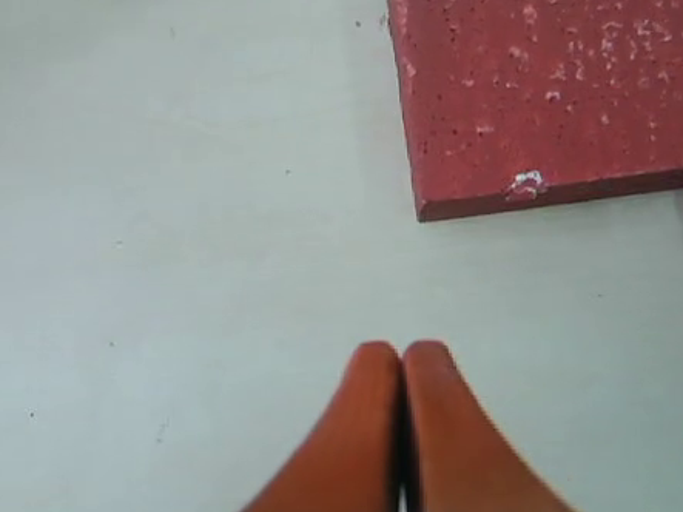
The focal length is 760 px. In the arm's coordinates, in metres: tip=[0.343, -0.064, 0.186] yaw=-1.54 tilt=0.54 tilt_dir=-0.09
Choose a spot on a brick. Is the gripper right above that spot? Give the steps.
Brick: pixel (629, 34)
Going straight down, the gripper lands at: (361, 362)
Error right in the picture ≈ 0.100 m
Error up in the picture ≈ 0.125 m
Picture right, in the arm's axes = (cos(yaw), sin(yaw)) = (cos(-1.54), sin(-1.54)) = (0.031, -1.000)
Picture up, in the arm's axes = (-sin(yaw), cos(yaw)) = (1.000, 0.031)
Move = error right · picture right + error up · picture up = 0.100 · (0.031, -1.000) + 0.125 · (1.000, 0.031) = (0.128, -0.096) m
Target = tip + move = (0.343, -0.064) + (0.128, -0.096) = (0.471, -0.160) m
Length of the move = √(0.128² + (-0.096)²) = 0.160 m
Lined up (within 0.02 m)? 0.160 ≥ 0.02, so no
